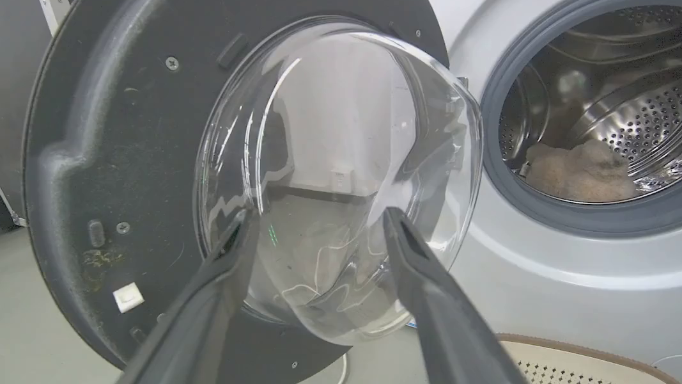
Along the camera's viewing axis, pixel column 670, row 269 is 44.8 cm out.
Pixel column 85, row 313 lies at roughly 18.4 cm from the camera.
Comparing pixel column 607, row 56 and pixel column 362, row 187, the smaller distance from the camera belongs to pixel column 362, row 187.
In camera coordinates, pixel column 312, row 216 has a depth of 24.7 cm.
